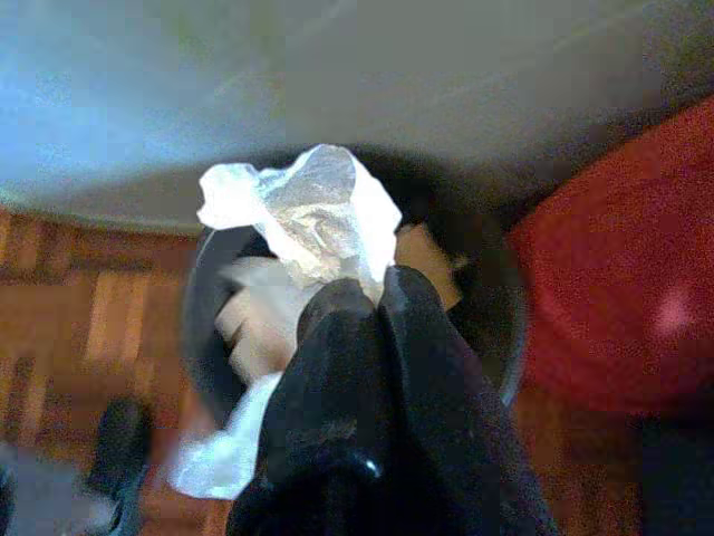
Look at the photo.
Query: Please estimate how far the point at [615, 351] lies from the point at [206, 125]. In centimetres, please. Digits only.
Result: 41.0
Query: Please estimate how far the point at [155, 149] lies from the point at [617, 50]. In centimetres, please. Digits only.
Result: 37.7
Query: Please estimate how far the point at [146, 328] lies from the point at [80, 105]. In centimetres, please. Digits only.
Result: 35.7
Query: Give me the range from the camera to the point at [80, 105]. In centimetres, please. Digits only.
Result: 36.0
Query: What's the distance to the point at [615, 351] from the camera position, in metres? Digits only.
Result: 0.394
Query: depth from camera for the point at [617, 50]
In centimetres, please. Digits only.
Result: 25.7
